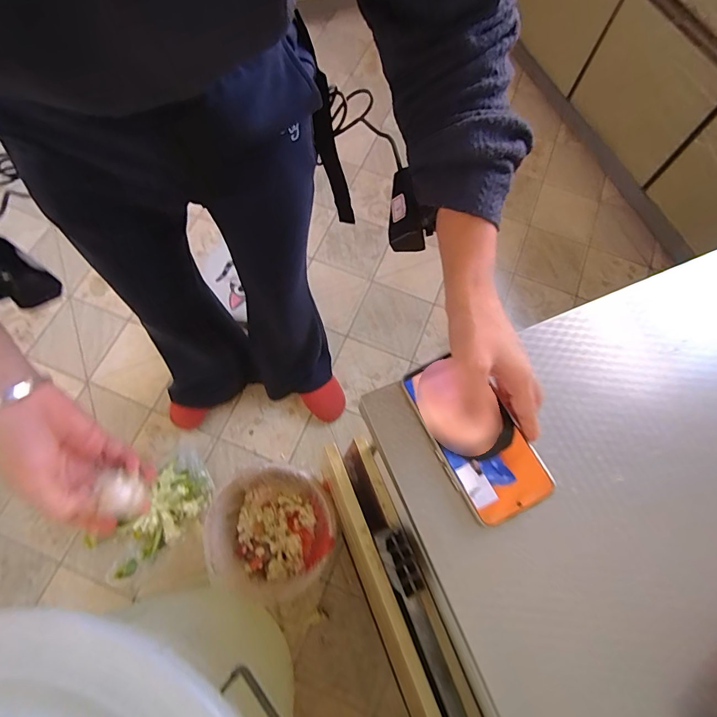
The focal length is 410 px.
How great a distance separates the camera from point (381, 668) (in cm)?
96.8

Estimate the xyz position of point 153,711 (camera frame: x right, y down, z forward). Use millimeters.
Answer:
(-193, 333, 383)

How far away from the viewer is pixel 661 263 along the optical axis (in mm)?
1302

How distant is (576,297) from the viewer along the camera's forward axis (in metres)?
1.27

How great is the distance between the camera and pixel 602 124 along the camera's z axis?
52.85 inches

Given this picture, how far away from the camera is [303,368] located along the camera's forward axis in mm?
984

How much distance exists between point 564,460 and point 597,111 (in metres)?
1.45

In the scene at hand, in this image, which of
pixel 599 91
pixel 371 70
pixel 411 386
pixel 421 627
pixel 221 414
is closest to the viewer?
pixel 411 386

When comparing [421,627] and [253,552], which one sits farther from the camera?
[253,552]

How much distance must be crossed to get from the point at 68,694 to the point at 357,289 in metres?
1.08

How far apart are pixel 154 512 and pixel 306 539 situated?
378mm

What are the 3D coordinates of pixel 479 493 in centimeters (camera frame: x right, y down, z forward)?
(10.6, 11.8, 35.5)

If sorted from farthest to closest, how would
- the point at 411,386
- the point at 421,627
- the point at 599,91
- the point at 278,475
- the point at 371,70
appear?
the point at 371,70 → the point at 599,91 → the point at 278,475 → the point at 421,627 → the point at 411,386

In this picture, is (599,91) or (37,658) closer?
(37,658)

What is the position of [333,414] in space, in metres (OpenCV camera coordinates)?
(-0.068, 0.154, 1.120)

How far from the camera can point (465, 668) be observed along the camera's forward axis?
554 millimetres

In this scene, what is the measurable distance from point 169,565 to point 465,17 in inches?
45.23

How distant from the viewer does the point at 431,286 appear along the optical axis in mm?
1263

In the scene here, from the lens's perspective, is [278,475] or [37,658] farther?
[278,475]

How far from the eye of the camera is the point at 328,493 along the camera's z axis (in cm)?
86.1

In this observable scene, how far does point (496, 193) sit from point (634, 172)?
1.30 meters

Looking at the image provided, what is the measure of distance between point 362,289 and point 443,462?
965mm

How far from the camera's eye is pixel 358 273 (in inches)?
51.25
